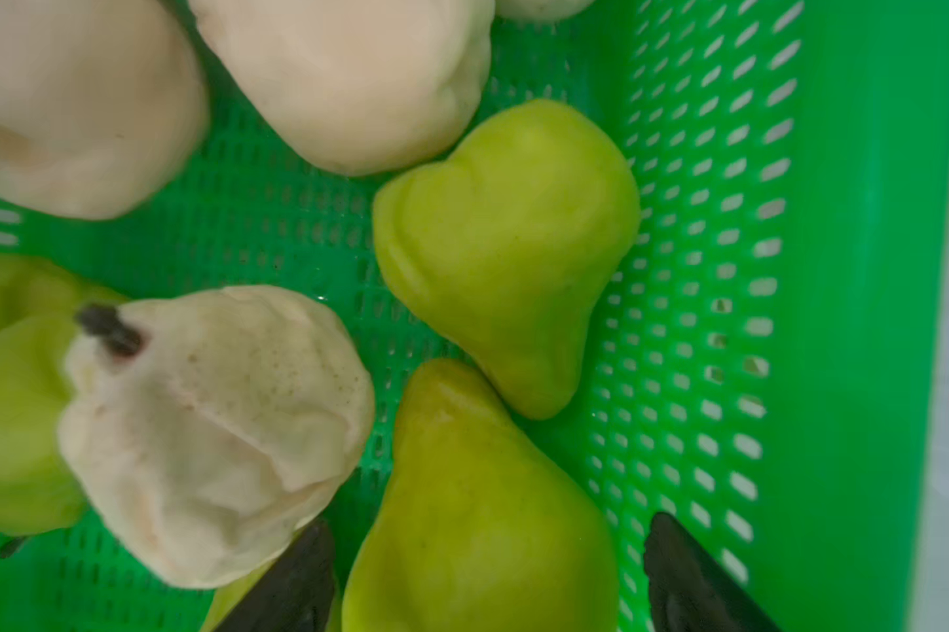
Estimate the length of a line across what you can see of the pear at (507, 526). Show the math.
Real span ≈ 5.7 cm
Edges: (372, 526), (606, 526)
Span in the image = 606 - 372 = 234 px
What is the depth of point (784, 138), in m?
0.083
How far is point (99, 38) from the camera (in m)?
0.115
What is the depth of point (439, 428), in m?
0.117
